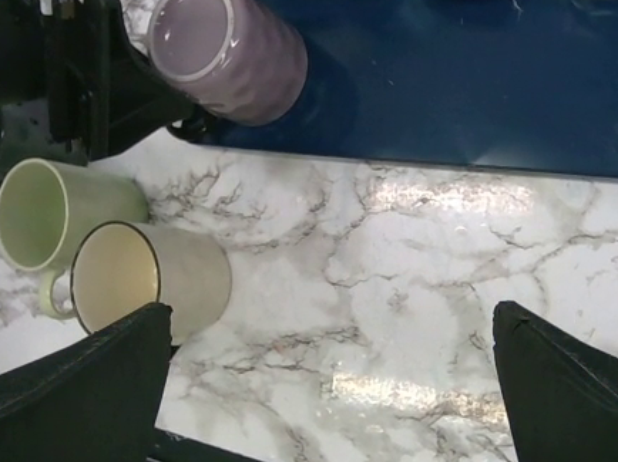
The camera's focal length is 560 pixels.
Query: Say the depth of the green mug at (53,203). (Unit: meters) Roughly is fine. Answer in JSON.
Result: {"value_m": 0.48}
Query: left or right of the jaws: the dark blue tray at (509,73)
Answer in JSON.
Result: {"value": "right"}
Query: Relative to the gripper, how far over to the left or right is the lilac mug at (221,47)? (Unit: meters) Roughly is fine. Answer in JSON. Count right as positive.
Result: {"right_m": -0.08}
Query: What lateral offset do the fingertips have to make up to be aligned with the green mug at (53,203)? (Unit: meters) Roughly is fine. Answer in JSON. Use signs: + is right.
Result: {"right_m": -0.25}
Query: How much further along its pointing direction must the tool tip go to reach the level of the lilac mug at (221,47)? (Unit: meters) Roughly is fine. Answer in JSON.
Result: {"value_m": 0.25}
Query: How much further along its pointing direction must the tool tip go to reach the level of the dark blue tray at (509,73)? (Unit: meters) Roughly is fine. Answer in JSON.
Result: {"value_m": 0.24}
